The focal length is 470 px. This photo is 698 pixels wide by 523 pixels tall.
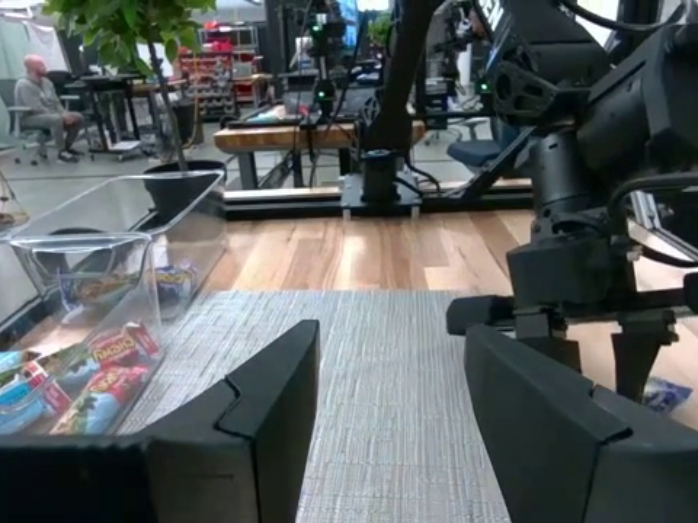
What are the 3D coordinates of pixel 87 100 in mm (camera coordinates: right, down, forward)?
(-2436, -1500, 4426)

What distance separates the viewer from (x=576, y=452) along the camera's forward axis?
6.3 cm

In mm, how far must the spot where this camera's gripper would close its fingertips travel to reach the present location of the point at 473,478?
216

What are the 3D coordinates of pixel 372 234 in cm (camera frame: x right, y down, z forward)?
(3.4, -3.8, 67.2)

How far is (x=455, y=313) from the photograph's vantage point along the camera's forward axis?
36.3 cm

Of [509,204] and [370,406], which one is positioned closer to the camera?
[370,406]

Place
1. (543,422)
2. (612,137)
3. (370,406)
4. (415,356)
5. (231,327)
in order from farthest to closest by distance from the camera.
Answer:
1. (231,327)
2. (415,356)
3. (370,406)
4. (612,137)
5. (543,422)

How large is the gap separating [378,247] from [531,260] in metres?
0.36

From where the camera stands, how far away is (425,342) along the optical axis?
42.2 cm

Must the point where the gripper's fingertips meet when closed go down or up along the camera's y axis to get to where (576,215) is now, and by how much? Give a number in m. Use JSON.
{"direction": "up", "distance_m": 0.048}

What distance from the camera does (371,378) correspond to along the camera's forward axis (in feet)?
1.24

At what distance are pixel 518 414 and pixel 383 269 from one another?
1.605ft

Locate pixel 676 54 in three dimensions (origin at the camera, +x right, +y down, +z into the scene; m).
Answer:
(0.166, -0.105, 0.233)

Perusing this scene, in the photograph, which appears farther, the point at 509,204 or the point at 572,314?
the point at 509,204

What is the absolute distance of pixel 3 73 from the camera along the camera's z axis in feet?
13.47

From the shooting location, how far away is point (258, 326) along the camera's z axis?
46.7cm

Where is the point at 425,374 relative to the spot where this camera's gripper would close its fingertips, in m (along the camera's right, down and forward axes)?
(0.049, 0.072, 0.271)

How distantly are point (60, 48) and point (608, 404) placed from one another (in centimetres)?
537.4

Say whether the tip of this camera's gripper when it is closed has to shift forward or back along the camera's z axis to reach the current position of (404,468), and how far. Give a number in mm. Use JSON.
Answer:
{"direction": "forward", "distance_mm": 183}

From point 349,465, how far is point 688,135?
264 millimetres

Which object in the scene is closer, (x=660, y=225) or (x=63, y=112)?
(x=660, y=225)

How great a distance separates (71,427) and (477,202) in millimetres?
607

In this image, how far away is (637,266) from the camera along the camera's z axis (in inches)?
21.02

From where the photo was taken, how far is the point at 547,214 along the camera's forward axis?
0.30 m

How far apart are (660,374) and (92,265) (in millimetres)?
503

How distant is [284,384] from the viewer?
7.4 cm

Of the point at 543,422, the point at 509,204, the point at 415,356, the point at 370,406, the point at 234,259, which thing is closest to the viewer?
the point at 543,422
